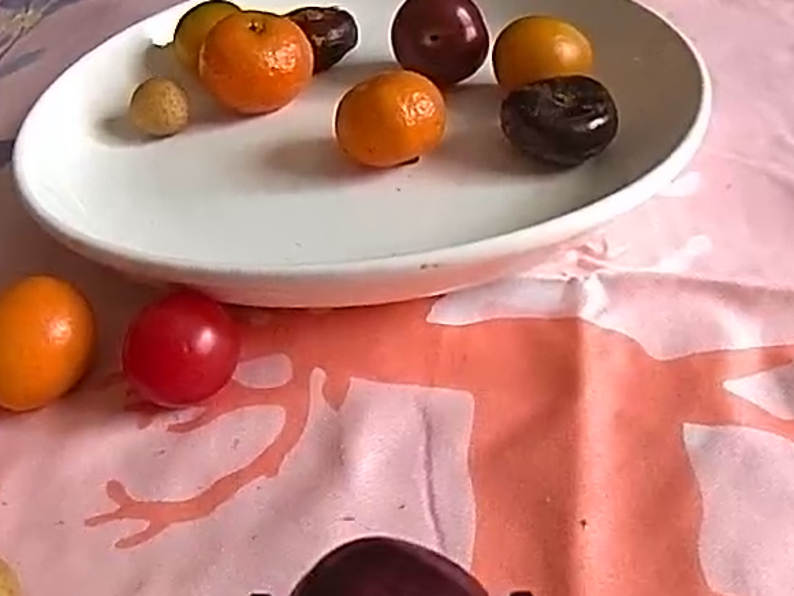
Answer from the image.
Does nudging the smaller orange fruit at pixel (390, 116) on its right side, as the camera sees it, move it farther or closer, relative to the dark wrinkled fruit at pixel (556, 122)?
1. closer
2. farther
2.
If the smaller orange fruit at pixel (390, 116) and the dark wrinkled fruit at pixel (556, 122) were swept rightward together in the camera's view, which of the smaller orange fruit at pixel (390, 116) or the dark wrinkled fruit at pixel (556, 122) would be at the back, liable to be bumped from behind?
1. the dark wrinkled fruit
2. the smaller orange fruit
2.
